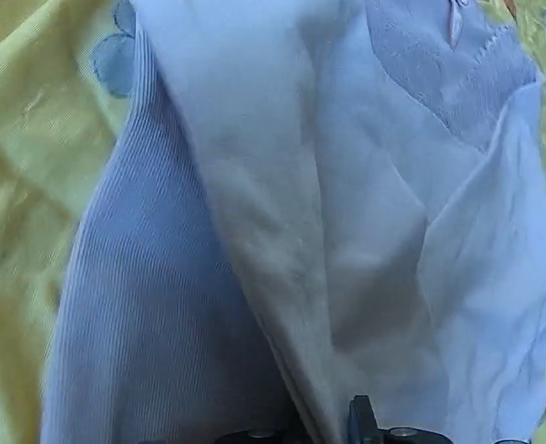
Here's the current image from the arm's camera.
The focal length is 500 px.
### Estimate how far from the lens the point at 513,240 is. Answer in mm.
About 275 mm

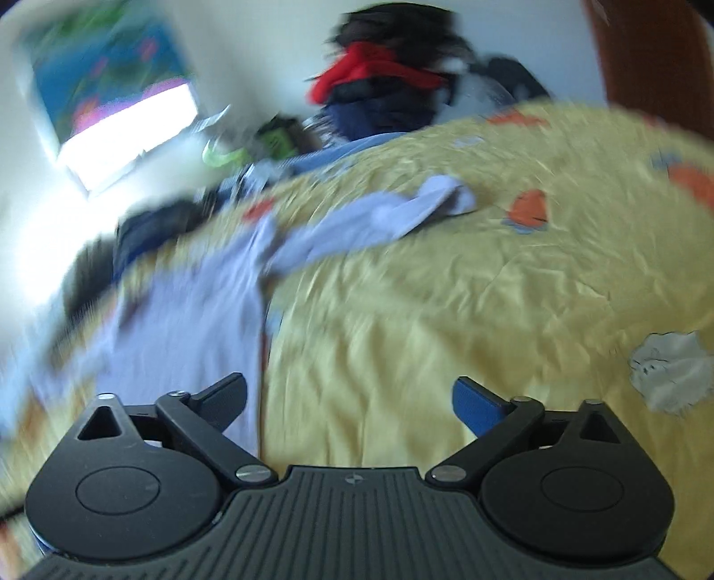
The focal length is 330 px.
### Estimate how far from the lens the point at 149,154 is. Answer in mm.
About 1825 mm

